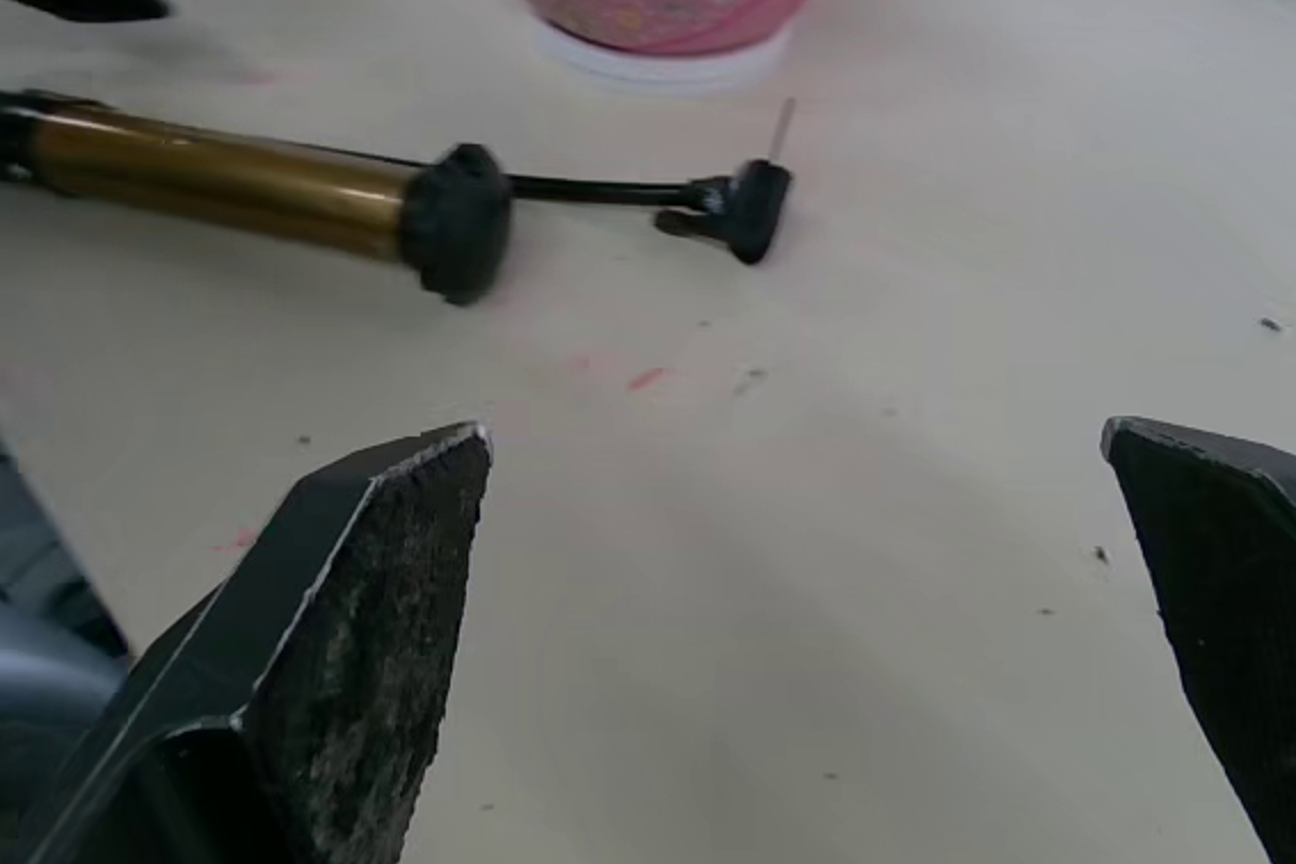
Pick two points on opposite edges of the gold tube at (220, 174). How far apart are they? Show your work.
Real size ≈ 2.5 cm
Endpoints: (212, 219), (228, 136)
Size in the image = √((228 - 212)² + (219 - 136)²) = 85 px
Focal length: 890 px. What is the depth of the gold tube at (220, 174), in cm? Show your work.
Depth = focal length · real size / size in the image = 890 · 2.5 / 85 = 26.2 cm
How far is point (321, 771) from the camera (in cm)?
6.1
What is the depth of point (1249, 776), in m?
0.076
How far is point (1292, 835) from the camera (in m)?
0.070
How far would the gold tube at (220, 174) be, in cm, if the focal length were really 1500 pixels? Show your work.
Depth = focal length · real size / size in the image = 1500 · 2.5 / 85 = 44.1 cm
